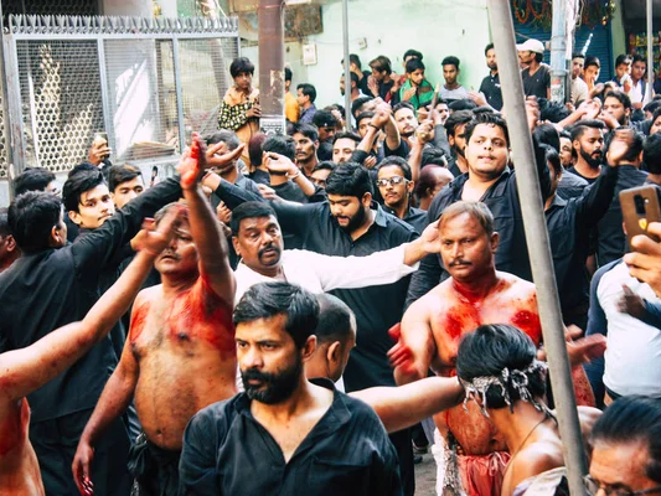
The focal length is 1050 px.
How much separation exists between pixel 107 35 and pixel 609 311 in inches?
298

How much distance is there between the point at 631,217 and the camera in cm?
268

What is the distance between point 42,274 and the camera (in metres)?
5.10

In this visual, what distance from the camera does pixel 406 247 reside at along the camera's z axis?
18.3ft

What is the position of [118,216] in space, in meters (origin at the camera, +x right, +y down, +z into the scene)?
(-1.05, -0.16, 5.19)

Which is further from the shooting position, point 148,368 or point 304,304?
point 148,368

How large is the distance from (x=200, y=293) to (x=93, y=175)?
1694 millimetres

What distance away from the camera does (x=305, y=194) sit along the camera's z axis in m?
7.93

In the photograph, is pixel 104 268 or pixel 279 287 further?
pixel 104 268

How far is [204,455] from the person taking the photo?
336 cm

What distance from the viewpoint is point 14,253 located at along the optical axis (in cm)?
582

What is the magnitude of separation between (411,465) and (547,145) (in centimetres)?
269

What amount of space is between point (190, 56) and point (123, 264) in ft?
19.6

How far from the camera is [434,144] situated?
38.1ft

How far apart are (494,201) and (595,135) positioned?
2.93 meters

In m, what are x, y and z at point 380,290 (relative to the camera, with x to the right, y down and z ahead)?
(0.29, 0.25, 6.16)

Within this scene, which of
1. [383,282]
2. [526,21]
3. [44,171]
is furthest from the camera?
[526,21]

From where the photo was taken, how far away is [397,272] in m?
5.71

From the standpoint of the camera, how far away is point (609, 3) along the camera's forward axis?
22832 millimetres

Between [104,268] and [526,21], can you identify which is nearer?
[104,268]

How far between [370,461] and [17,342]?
2522 millimetres

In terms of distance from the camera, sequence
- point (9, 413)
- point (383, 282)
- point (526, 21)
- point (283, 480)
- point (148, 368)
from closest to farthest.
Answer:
point (283, 480), point (9, 413), point (148, 368), point (383, 282), point (526, 21)

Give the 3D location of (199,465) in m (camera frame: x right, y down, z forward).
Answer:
(-0.42, 0.70, 3.35)
